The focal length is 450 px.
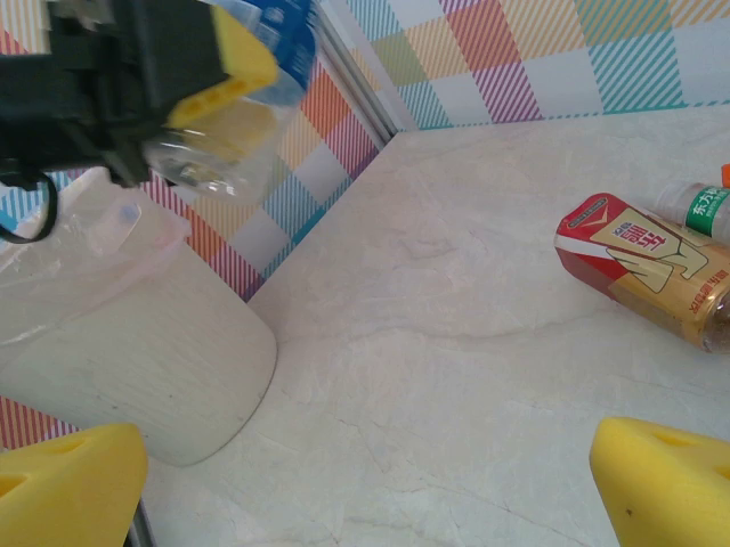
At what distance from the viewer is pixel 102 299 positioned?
405 millimetres

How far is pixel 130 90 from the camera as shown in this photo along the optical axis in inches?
7.77

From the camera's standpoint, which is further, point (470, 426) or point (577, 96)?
point (577, 96)

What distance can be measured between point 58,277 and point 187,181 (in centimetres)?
20.8

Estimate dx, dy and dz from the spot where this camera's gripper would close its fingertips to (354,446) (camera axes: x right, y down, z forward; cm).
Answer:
(-0.7, 12.9, 33.5)

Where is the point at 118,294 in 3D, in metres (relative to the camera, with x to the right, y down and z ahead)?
(-0.225, 0.018, 0.415)

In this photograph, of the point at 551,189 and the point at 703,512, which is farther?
the point at 551,189

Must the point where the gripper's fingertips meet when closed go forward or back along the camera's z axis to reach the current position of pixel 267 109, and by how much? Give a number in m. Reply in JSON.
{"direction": "forward", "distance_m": 0.158}

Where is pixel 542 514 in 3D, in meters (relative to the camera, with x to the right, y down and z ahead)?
(0.124, 0.162, 0.301)

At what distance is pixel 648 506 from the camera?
0.250ft

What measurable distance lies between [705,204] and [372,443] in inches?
13.20

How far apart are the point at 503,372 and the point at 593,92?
0.387 metres

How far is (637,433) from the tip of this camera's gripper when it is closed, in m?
0.050

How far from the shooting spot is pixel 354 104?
858 millimetres

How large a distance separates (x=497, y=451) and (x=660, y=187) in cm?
29.5

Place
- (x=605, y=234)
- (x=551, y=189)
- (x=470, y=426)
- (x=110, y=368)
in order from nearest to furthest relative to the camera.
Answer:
(x=605, y=234), (x=470, y=426), (x=110, y=368), (x=551, y=189)

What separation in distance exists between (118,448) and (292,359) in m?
0.495

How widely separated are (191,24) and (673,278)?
1.045 feet

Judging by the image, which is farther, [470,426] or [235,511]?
[235,511]

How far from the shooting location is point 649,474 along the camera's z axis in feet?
0.249

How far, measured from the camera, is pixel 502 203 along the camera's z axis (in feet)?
1.771

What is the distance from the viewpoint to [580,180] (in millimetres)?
491

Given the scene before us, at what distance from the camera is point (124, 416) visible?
46.5cm

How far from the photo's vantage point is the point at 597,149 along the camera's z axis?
50.7cm

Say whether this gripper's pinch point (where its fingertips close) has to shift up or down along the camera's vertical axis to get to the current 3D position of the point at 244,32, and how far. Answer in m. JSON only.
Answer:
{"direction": "up", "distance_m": 0.151}

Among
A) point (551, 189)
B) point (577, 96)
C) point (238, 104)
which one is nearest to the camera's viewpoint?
point (238, 104)

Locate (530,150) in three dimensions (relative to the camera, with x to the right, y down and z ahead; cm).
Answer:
(22.2, -16.1, 57.8)
